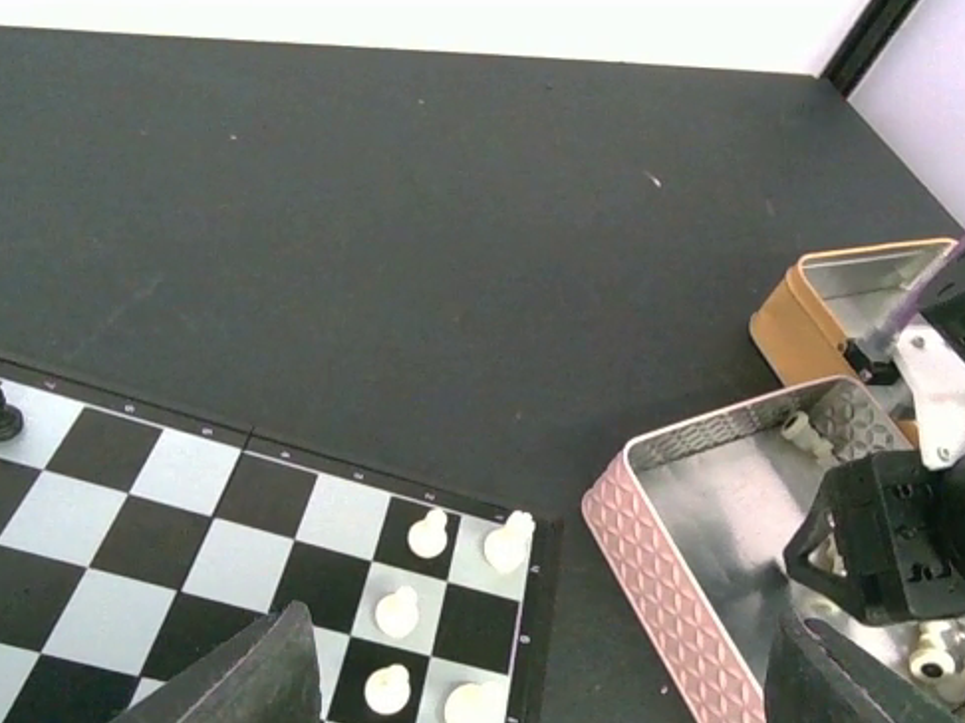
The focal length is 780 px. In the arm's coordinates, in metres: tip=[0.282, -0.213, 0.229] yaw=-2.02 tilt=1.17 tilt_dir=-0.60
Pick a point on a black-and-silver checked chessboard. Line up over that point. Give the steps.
Black-and-silver checked chessboard: at (137, 529)
Spot straight below the gripper: below the picture
Offset right in the picture ≈ -0.091 m
Offset up in the picture ≈ 0.109 m
Picture right, in the arm's axes = (cos(yaw), sin(yaw)) = (cos(-2.02), sin(-2.02)) = (-0.434, -0.901)
Picture up, in the arm's axes = (-sin(yaw), cos(yaw)) = (0.901, -0.434)
Move = offset right × picture right + offset up × picture up = -0.091 × (-0.434, -0.901) + 0.109 × (0.901, -0.434) = (0.138, 0.035) m
New position = tip + move = (0.282, -0.213) + (0.138, 0.035) = (0.420, -0.178) m
Length of the move = √(0.138² + 0.035²) = 0.142 m
Lined up before the move (within 0.02 m)? 0.142 ≥ 0.02, so no
